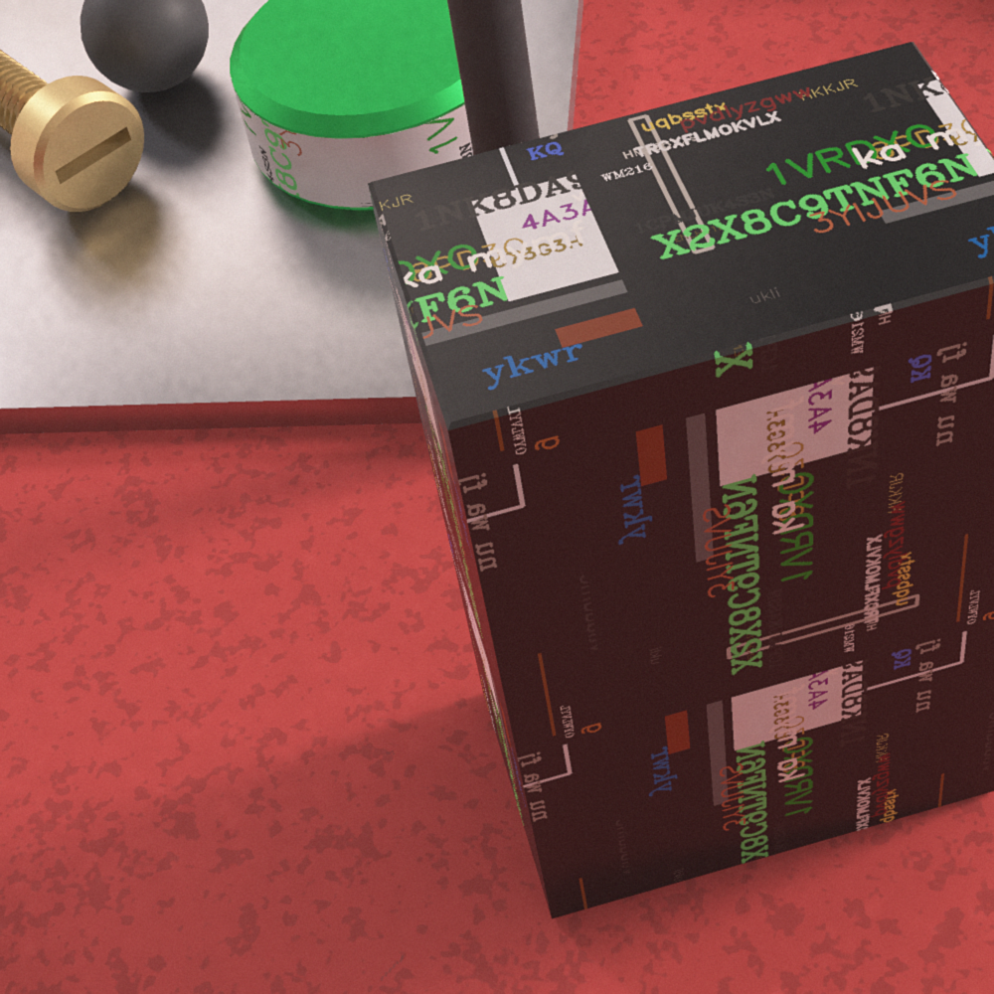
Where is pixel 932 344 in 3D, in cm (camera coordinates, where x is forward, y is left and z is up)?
(30.1, -7.0, 2.4)

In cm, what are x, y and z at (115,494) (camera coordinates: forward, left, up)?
(50.3, 10.2, 0.1)

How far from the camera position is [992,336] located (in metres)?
0.30

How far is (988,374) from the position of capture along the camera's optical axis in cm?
30.9

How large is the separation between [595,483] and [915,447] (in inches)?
2.24

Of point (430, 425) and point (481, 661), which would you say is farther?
point (481, 661)

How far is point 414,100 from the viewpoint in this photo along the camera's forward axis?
52.4 cm

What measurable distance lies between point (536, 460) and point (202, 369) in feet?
0.78

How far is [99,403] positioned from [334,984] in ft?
0.61

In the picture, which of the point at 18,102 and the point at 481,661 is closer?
the point at 481,661

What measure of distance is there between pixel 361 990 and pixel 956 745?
136mm

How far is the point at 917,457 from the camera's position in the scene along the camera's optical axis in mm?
320

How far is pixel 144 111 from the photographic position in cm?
59.6

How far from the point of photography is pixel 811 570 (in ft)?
1.10

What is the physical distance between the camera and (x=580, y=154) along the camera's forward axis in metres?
0.33

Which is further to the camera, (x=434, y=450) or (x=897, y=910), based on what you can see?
(x=897, y=910)

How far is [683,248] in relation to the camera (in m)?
0.31
